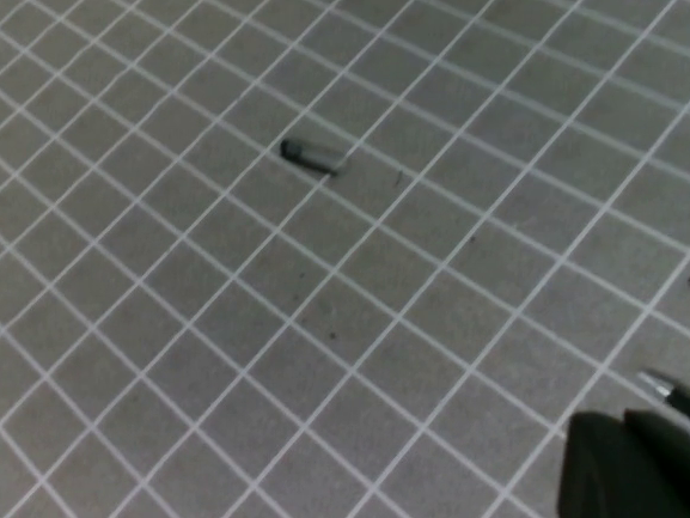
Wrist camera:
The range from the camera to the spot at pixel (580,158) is 427 millimetres.
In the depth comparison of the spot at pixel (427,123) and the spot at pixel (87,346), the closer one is the spot at pixel (87,346).
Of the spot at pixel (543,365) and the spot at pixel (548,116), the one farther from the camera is the spot at pixel (548,116).
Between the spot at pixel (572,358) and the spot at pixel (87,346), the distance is 252 millimetres.
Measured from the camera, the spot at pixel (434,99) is 459 millimetres away.
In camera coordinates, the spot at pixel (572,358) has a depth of 364 millimetres.
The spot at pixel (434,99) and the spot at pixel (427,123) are 21 millimetres apart.
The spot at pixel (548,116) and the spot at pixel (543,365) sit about 164 millimetres from each other.
